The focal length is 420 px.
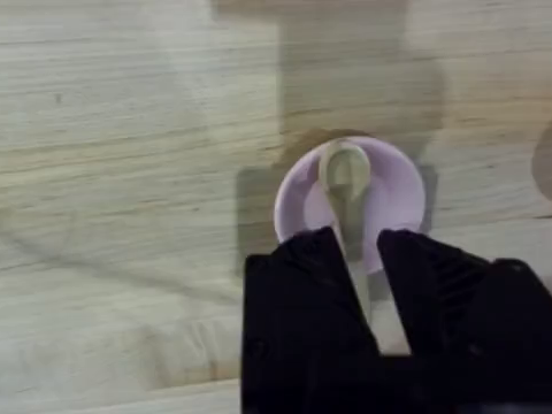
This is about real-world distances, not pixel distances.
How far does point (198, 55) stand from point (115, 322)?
0.506 feet

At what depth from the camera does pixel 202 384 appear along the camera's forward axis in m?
0.261

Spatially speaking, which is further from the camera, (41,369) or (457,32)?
(41,369)

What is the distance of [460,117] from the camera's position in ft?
0.718

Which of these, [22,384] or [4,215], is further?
[22,384]

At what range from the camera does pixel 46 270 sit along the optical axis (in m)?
0.221

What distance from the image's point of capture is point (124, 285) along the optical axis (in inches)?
9.05

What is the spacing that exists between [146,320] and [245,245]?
0.074m

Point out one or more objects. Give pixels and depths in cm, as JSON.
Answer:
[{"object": "pink plate", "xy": [403, 189], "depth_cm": 21.9}, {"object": "wooden utensil", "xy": [345, 183], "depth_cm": 20.6}]

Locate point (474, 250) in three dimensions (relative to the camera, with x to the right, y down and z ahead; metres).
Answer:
(0.116, 0.025, 0.249)

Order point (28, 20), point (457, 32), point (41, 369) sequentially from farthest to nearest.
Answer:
point (41, 369)
point (457, 32)
point (28, 20)

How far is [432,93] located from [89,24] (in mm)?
165

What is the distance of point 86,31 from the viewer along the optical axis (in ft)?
0.599

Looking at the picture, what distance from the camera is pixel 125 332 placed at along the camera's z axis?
0.241 meters

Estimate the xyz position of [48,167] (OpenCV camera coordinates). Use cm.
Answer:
(-11.1, -1.9, 20.1)

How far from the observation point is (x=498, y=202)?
240 millimetres

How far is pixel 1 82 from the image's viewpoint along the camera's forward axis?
185 mm

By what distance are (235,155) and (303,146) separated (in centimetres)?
3.5
